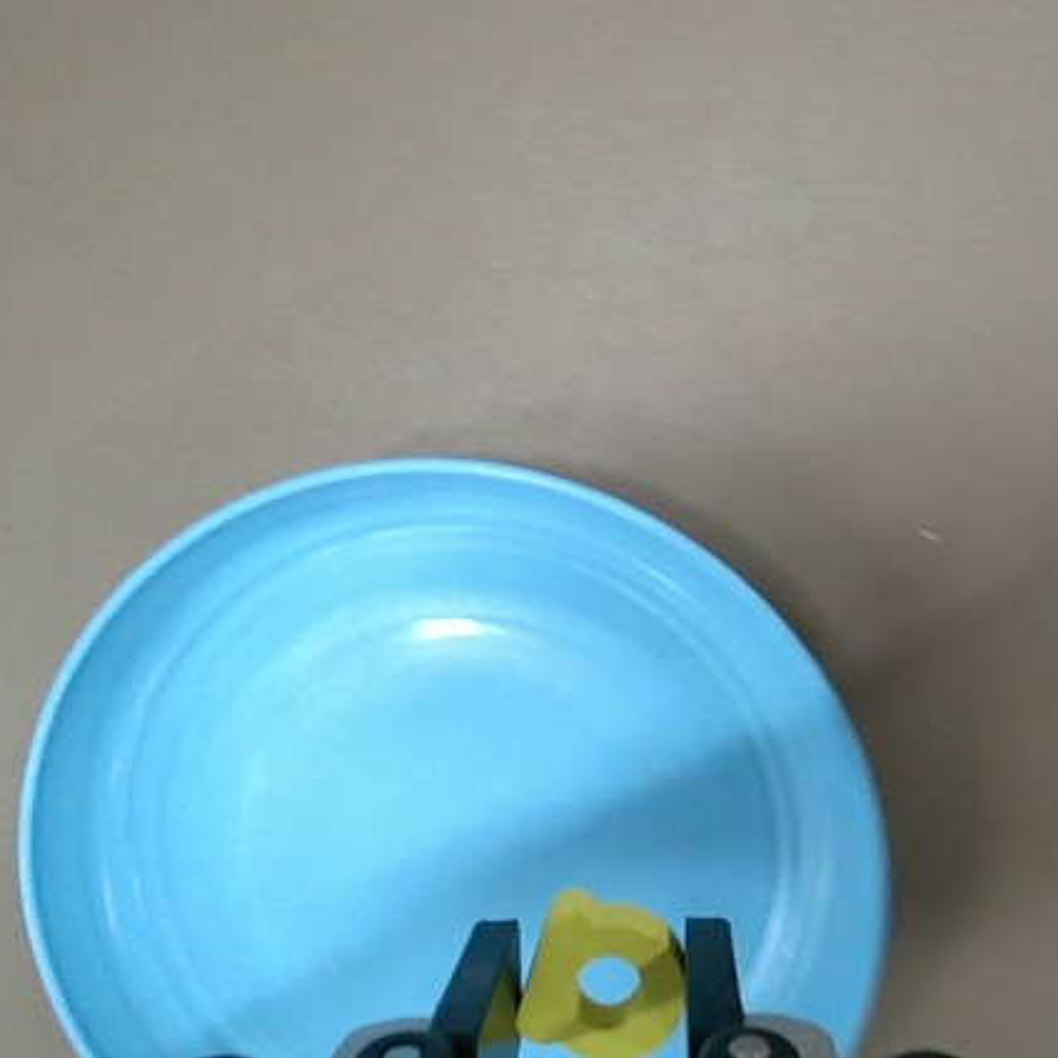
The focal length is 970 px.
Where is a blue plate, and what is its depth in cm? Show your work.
Pixel: (405, 699)
Endpoints: (26, 793), (856, 741)
Apparent size = √((856 - 26)² + (793 - 741)²) = 832 px
Real size ≈ 18.5 cm
Distance = focal length · real size / apparent size = 970 · 18.5 / 832 = 21.6 cm
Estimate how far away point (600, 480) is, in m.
0.22
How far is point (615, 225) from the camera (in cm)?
21.4
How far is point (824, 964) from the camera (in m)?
0.22
